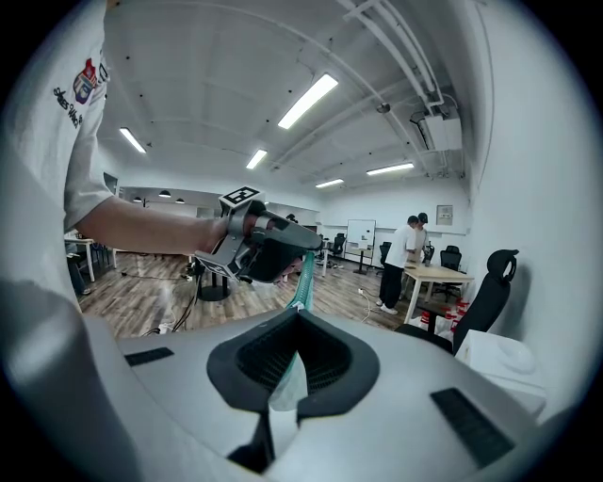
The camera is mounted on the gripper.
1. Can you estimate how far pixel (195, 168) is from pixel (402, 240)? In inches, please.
About 238.4 inches apart.
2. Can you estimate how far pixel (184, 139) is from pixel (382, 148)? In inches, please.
About 237.5 inches apart.
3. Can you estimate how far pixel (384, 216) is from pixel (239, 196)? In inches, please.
About 211.3 inches apart.
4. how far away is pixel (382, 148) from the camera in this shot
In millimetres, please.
That's 3127 millimetres.
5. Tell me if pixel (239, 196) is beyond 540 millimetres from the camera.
no
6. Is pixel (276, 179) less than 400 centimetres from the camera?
no
